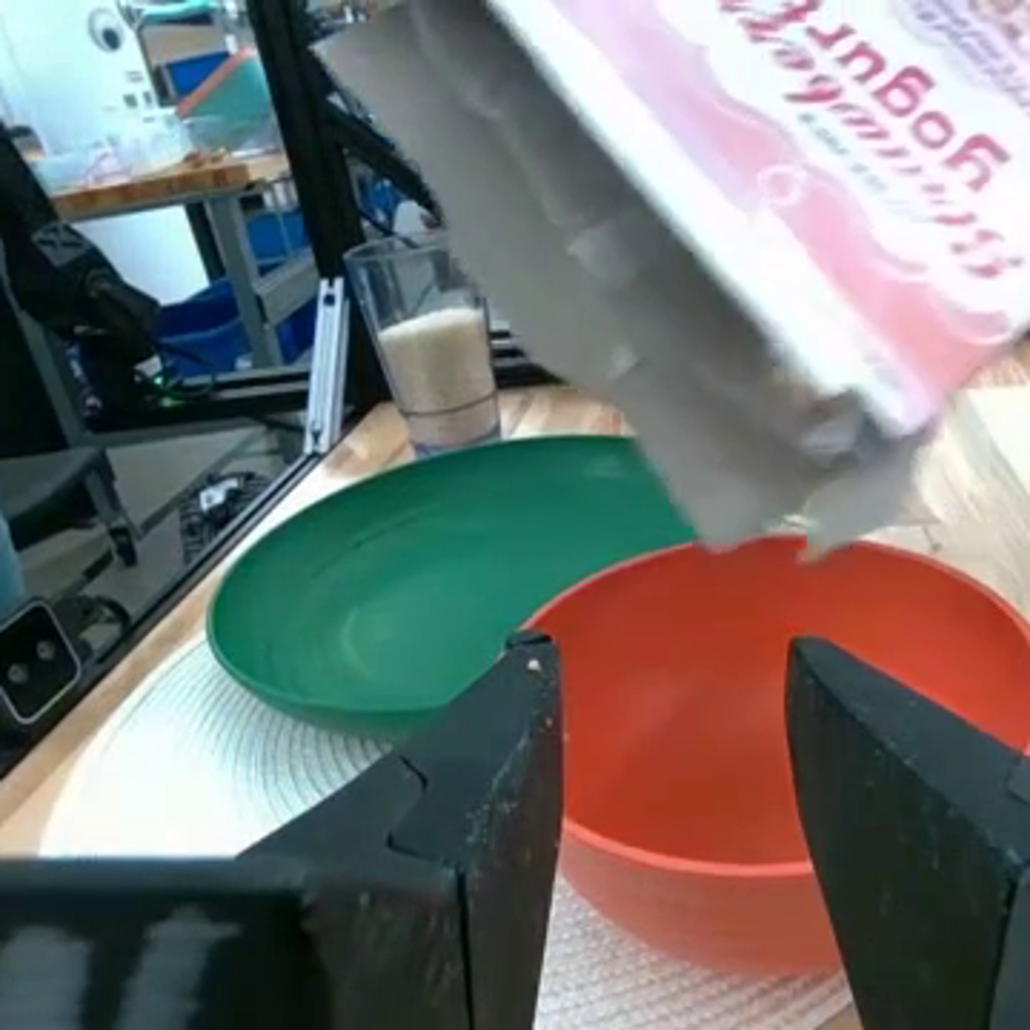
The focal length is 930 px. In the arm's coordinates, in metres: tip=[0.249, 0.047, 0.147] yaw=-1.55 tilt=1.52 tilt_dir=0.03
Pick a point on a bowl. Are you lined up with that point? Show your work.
Bowl: at (656, 773)
Spot straight below the gripper: below the image
Error right in the image ≈ -0.009 m
Error up in the image ≈ 0.154 m
Image right, in the arm's axes = (cos(yaw), sin(yaw)) = (cos(-1.55), sin(-1.55)) = (0.021, -1.000)
Image up, in the arm's axes = (-sin(yaw), cos(yaw)) = (1.000, 0.021)
Move = error right · image right + error up · image up = -0.009 · (0.021, -1.000) + 0.154 · (1.000, 0.021) = (0.154, 0.012) m
Target = tip + move = (0.249, 0.047) + (0.154, 0.012) = (0.403, 0.059) m
Distance to move = √(0.154² + 0.012²) = 0.154 m
Lined up (within 0.02 m)? 0.154 ≥ 0.02, so no
